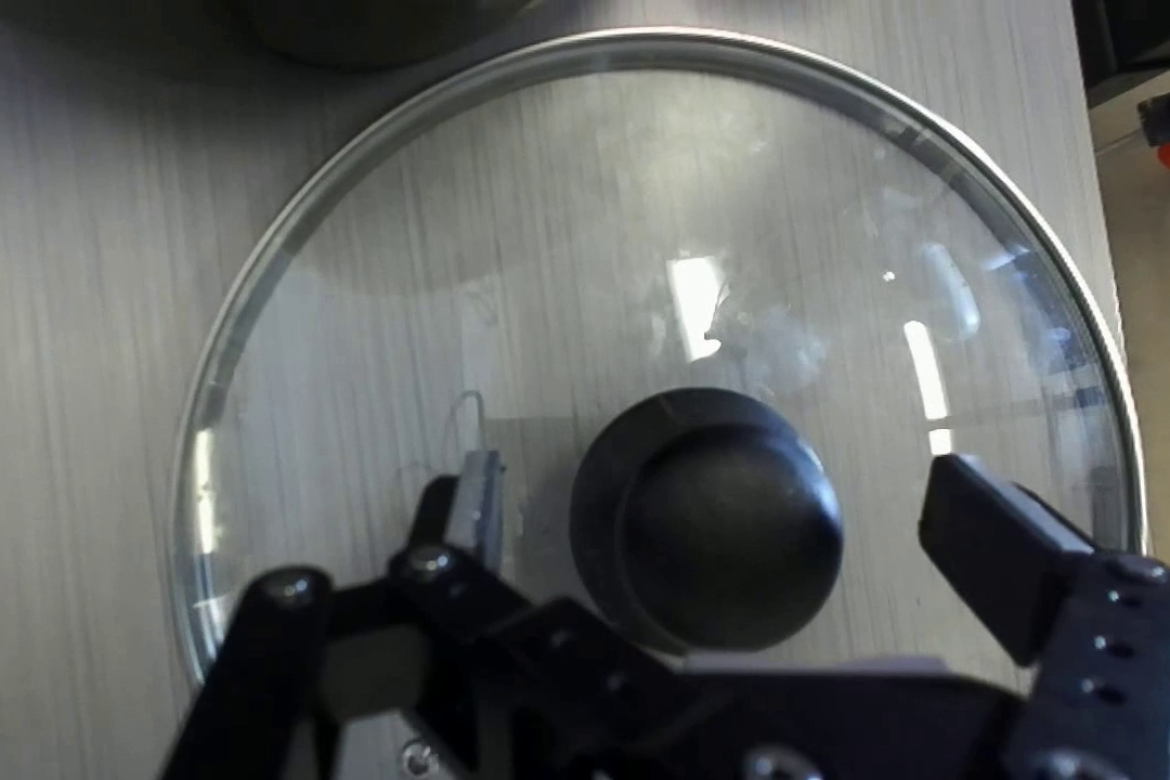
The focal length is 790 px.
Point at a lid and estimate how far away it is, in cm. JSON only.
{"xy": [659, 212], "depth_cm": 22.0}
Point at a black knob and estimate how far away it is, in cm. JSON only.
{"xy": [706, 532], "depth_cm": 16.2}
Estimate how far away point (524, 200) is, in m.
0.218
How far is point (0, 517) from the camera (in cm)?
20.6
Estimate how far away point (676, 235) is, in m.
0.219
